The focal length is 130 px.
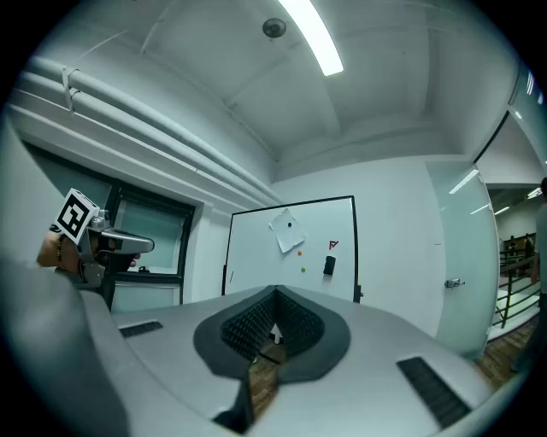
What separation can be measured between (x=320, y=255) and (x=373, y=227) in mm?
907

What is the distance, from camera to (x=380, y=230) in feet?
3.88

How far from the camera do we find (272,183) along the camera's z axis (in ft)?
7.78

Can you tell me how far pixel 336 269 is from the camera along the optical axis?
0.74 m

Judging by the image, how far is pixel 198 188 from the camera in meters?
1.29

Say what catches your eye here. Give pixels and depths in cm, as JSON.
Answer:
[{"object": "eraser", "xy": [329, 266], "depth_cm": 74.4}]

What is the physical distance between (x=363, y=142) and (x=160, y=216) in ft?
9.79

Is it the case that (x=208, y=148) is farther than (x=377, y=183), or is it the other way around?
(x=377, y=183)

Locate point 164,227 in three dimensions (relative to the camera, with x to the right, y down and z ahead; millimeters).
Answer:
(-1281, 92, 1222)

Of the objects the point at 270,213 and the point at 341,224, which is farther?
the point at 270,213

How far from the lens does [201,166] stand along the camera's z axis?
3.406 ft

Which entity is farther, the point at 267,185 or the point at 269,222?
the point at 267,185

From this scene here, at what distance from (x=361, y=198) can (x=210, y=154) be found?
1.66 meters

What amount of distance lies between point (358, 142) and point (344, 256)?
1.98 m

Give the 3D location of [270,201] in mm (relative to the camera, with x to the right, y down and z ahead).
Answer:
(-70, -246, 1781)

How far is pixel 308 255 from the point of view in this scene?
86.0 cm

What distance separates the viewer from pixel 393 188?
1190mm

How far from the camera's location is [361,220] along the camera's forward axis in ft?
4.38
